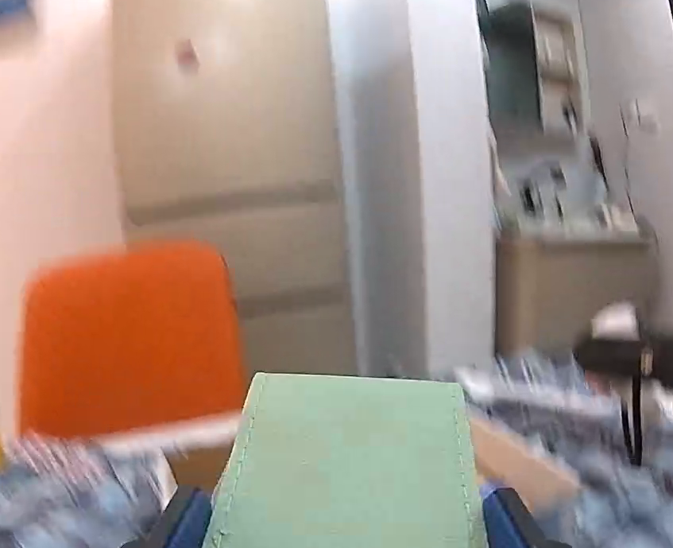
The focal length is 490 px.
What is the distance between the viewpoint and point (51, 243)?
136.6 cm

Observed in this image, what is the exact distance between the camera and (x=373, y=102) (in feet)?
4.94

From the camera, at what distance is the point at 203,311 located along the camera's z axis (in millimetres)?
631

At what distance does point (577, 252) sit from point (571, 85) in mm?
951

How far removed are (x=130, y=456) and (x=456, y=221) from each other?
1.13 m

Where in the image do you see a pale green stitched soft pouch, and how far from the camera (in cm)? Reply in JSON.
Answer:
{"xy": [348, 520], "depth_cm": 10.7}

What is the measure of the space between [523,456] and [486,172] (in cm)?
117.8

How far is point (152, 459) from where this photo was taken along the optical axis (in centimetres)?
39.3

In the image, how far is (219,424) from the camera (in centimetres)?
48.2

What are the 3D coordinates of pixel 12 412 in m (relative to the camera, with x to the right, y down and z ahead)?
(-1.118, 0.418, 1.357)

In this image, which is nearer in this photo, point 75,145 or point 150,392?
point 150,392

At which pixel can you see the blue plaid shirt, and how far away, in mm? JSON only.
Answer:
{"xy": [646, 520], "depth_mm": 257}

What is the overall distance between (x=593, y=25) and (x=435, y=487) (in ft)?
8.22

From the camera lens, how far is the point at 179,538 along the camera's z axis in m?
0.08

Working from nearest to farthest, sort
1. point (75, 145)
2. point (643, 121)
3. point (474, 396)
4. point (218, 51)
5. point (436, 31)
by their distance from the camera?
point (474, 396) < point (218, 51) < point (436, 31) < point (75, 145) < point (643, 121)

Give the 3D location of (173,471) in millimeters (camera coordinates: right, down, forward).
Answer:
(-123, 143, 328)

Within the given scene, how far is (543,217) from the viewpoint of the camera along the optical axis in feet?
6.23

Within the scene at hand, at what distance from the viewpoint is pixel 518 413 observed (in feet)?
1.38

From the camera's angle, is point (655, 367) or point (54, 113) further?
point (54, 113)
